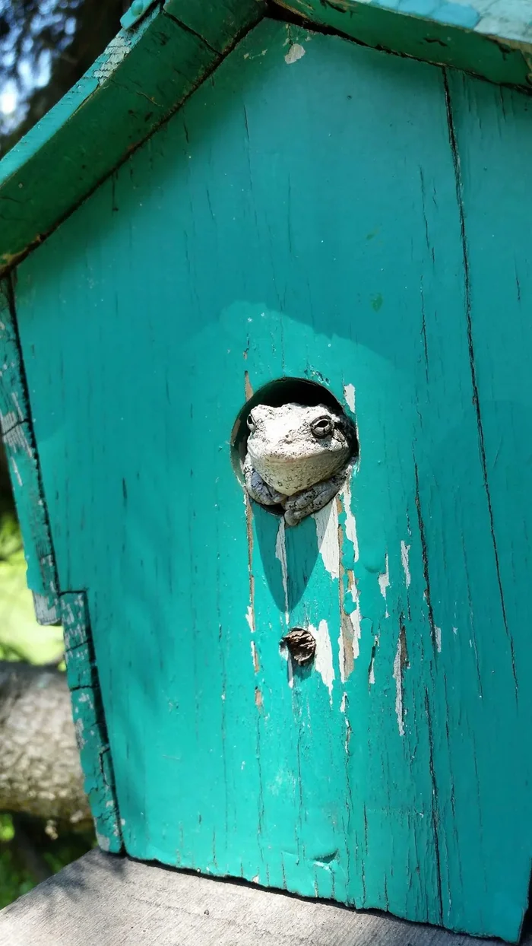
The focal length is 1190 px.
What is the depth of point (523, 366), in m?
0.256
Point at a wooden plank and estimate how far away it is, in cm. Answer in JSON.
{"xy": [90, 721], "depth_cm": 33.0}
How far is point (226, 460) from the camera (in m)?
0.297
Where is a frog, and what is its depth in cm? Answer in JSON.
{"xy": [297, 457], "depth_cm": 27.8}
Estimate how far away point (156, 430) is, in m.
0.307
